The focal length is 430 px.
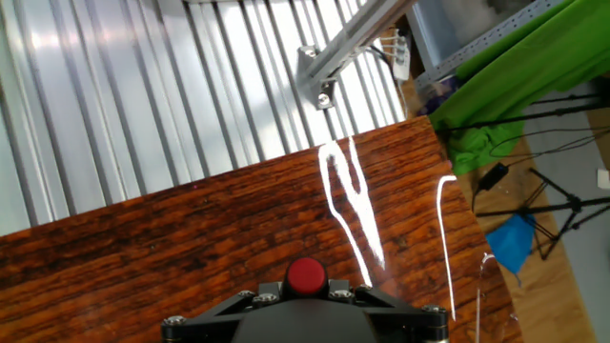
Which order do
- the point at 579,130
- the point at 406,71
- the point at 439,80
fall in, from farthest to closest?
1. the point at 579,130
2. the point at 406,71
3. the point at 439,80

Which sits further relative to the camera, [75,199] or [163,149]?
[163,149]

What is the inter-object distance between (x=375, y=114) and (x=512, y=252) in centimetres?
147.6

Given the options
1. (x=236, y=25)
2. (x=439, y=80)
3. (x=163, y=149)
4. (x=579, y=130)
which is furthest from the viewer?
(x=579, y=130)

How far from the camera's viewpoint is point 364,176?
2.155 feet

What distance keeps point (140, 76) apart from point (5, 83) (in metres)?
0.15

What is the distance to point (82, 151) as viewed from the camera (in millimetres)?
517

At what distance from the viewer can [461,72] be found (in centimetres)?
159.7

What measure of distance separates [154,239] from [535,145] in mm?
2070

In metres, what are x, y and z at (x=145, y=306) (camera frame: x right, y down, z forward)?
(-0.193, 0.152, 0.511)

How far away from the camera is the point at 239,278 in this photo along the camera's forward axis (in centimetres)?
55.8

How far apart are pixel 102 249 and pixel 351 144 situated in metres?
0.37

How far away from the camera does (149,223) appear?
1.735ft

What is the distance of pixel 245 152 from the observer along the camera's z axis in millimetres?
594

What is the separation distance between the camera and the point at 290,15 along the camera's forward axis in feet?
2.18

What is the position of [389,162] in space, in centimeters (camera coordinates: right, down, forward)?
(12.7, -2.4, 67.9)

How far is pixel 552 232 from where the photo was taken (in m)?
2.04

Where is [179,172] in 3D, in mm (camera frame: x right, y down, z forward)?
(-166, -6, 556)

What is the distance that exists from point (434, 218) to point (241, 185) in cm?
31.7

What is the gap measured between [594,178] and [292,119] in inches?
87.46

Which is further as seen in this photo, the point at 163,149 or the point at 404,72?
the point at 404,72

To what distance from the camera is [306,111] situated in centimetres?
64.2

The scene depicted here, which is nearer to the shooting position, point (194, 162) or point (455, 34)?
point (194, 162)
